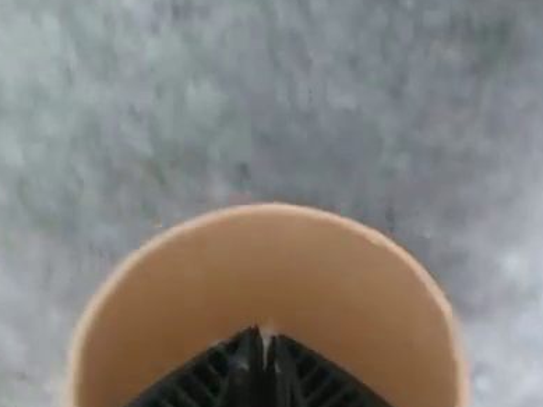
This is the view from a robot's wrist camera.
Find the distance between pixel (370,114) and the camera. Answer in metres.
0.152

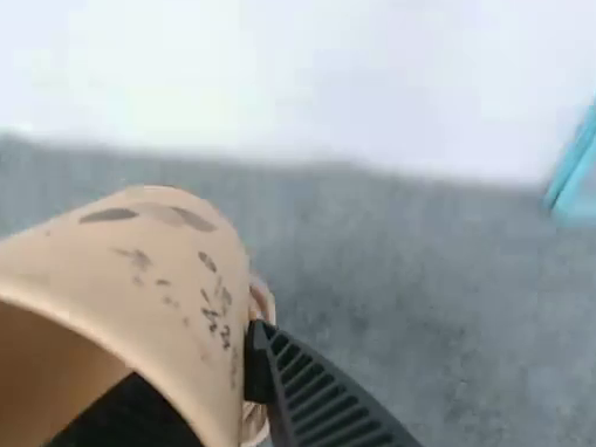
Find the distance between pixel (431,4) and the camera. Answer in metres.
0.347

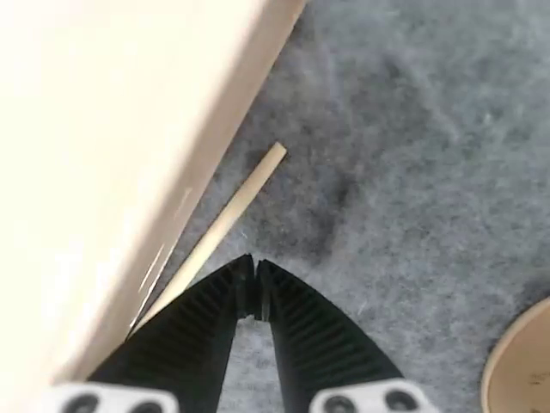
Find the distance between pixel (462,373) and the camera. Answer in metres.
0.146

